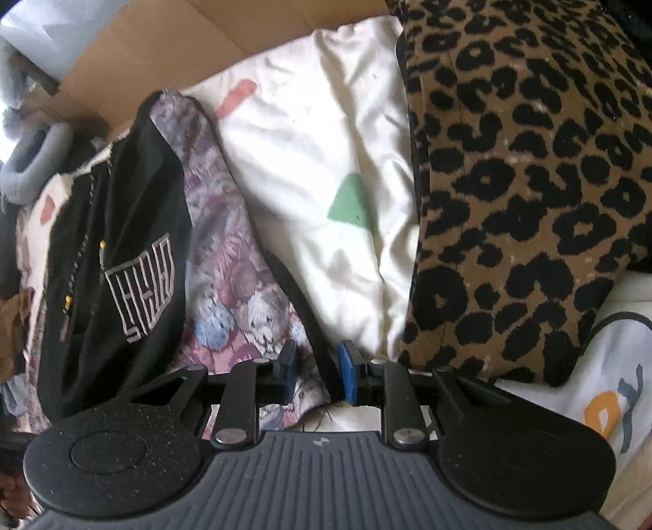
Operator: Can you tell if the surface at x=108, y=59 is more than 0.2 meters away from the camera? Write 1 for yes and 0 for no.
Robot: 1
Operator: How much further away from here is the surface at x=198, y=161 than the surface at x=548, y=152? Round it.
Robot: I'd say 0.16 meters.
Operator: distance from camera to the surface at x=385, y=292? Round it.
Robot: About 0.16 meters.
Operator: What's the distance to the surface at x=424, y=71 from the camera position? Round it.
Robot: Depth: 0.12 meters.
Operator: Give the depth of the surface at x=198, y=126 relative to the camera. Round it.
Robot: Estimated at 0.28 meters.
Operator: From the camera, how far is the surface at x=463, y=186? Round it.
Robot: 0.13 meters.
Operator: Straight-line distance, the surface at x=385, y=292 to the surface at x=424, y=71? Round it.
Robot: My estimate is 0.12 meters.
